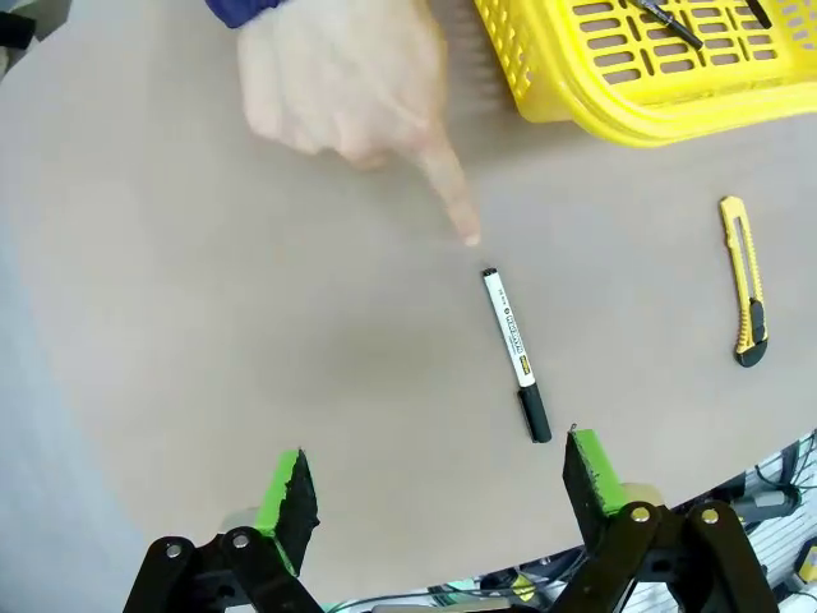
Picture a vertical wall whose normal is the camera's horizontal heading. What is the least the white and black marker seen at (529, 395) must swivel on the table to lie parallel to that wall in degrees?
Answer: 69
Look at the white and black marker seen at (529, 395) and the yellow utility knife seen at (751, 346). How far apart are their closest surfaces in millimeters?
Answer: 174
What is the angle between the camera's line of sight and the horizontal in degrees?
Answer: 78
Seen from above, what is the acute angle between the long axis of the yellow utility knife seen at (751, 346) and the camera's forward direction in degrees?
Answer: 20
